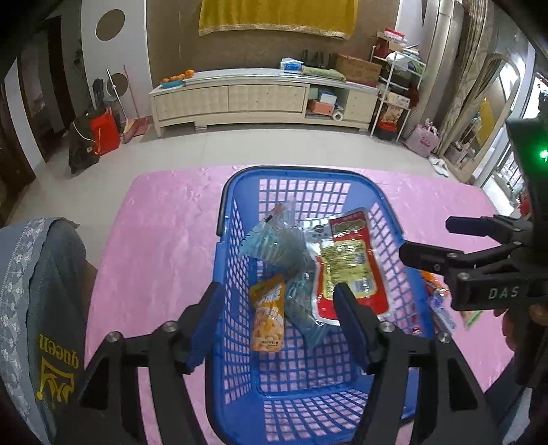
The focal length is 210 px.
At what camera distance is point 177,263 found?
0.912ft

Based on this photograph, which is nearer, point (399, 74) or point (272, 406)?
point (272, 406)

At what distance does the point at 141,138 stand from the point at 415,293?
5.986 feet

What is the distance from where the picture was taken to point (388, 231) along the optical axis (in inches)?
7.79

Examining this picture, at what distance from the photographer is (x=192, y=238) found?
1.007ft

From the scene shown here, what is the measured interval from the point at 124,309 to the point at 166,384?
26.3 centimetres

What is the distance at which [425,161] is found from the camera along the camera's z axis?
4.522 feet

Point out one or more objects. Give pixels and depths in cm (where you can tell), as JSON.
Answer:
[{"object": "basket", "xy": [308, 178], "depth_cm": 22.8}, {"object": "orange pouch", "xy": [268, 313], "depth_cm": 21.4}, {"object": "clear blue-tinted bag", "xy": [281, 246]}]

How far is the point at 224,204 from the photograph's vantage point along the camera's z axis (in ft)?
0.612

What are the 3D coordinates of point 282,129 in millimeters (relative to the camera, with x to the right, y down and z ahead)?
(31, -690, 1348)

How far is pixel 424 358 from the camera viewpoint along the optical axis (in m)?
0.055

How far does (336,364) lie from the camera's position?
21.1cm

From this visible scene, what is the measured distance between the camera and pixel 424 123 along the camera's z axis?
1315 mm

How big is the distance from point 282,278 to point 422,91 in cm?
185.0

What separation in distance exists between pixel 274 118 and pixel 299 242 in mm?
1343

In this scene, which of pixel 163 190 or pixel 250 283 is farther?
pixel 163 190

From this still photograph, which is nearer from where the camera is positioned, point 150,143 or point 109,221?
point 109,221

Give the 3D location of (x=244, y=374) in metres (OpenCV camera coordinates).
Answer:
(-0.033, 0.143, 0.169)
